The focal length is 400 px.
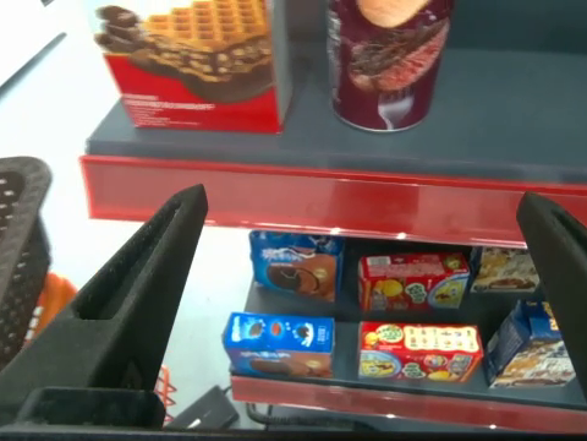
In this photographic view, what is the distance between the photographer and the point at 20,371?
7.1 centimetres

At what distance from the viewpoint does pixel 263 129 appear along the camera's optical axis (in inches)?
9.42

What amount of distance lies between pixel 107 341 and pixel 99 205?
0.196 meters

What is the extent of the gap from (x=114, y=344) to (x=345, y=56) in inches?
7.37

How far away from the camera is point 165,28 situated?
20.4 centimetres

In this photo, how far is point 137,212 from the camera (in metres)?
0.247

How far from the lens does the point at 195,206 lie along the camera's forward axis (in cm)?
12.0

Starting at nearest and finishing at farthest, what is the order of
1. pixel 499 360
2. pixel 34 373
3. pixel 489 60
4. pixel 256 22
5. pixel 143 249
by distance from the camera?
pixel 34 373 < pixel 143 249 < pixel 256 22 < pixel 489 60 < pixel 499 360

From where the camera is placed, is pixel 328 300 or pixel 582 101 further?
pixel 328 300

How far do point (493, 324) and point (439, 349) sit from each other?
0.464 feet

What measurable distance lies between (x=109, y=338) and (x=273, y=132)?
18.0 centimetres

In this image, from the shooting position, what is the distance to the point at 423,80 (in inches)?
8.40

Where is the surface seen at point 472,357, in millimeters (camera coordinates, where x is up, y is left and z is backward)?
(-157, -207, -442)

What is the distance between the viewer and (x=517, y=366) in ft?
1.432

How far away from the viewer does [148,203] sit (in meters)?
0.244

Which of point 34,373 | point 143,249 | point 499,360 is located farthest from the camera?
point 499,360

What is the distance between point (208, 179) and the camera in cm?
23.3

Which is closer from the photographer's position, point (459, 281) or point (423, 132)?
point (423, 132)

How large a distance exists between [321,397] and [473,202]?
0.387m

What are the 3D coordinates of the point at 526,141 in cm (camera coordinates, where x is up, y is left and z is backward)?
(4.6, -13.5, -22.1)

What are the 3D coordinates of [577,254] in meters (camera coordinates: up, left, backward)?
(-0.008, -0.070, -0.092)

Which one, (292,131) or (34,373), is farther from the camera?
(292,131)

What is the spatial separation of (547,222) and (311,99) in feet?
0.599
